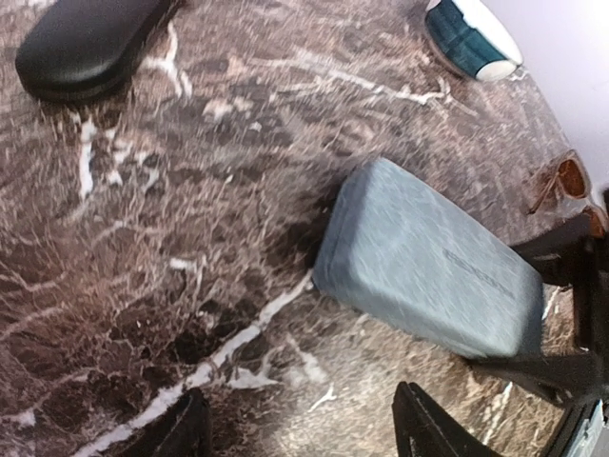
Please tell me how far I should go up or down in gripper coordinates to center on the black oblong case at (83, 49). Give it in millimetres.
It's 115 mm up in the gripper's frame.
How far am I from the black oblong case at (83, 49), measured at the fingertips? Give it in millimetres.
Around 162 mm, I'd say.
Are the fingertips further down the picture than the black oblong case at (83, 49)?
Yes.
